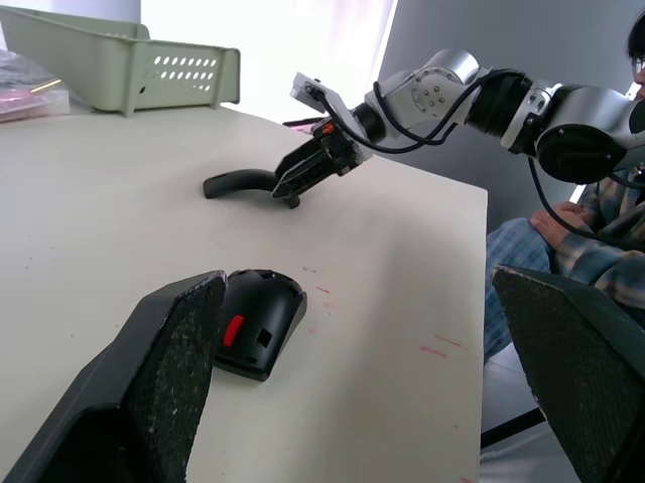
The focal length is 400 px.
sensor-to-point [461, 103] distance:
378 millimeters
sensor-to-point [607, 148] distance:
331 millimeters
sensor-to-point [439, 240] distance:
467 millimeters
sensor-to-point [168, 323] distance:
68 millimeters
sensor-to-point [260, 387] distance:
224 millimeters
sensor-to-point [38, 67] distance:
553 millimeters
